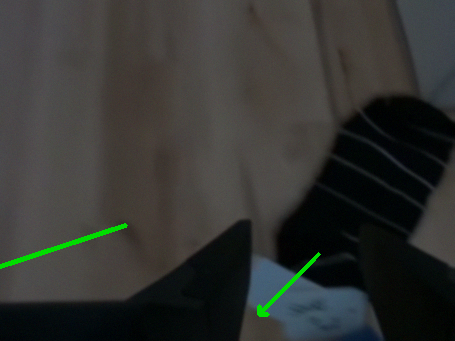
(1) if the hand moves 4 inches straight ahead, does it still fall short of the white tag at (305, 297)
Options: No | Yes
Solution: No
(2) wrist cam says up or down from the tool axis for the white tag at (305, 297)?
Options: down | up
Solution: down
